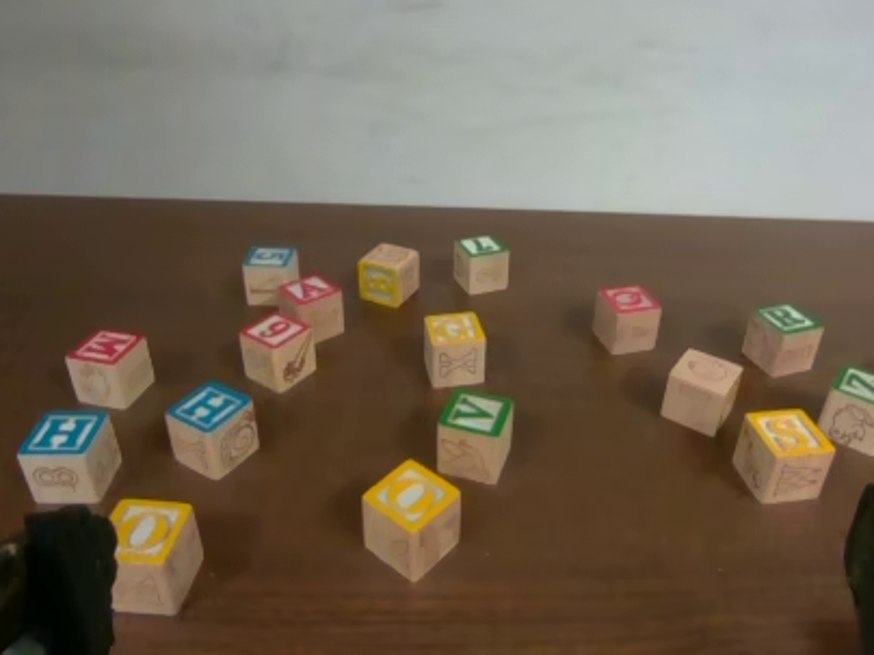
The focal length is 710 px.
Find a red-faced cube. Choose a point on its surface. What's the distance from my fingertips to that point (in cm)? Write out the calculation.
Where the fingertips would meet: pixel (451, 541), depth ~ 9.5 cm
Red-faced cube: pixel (277, 338), depth ~ 39.5 cm
Forward = object depth - fingertip depth = 39.5 - 9.5 = 30.0 cm
Right of the fingertips ~ -10.1 cm
Down from the fingertips ~ -0.8 cm
Distance = sqrt(forward**2 + right**2 + down**2) = sqrt(30.0**2 + (-10.1)**2 + (-0.8)**2) = 31.7 cm
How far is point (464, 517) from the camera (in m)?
0.319
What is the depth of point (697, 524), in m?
0.318
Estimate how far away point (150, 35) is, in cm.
58.2
